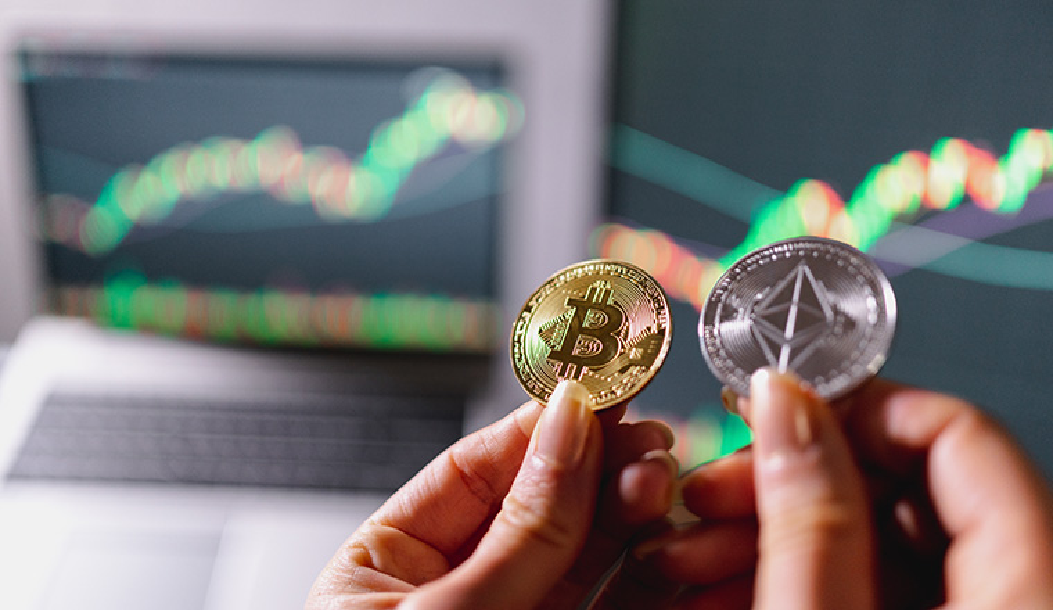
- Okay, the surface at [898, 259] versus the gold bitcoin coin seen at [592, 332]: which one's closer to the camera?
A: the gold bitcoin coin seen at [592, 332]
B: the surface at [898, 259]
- A
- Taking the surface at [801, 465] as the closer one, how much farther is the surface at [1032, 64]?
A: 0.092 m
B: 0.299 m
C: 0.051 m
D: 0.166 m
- A
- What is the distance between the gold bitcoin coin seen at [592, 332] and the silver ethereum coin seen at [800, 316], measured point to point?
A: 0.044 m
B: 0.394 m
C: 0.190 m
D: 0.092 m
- A
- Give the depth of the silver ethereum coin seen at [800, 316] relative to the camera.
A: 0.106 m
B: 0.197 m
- B
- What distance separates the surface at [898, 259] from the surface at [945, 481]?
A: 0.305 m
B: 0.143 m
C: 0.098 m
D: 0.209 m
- B
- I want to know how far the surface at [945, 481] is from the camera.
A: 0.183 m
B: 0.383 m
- A
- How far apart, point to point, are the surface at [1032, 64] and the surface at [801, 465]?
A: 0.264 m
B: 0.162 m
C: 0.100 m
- B
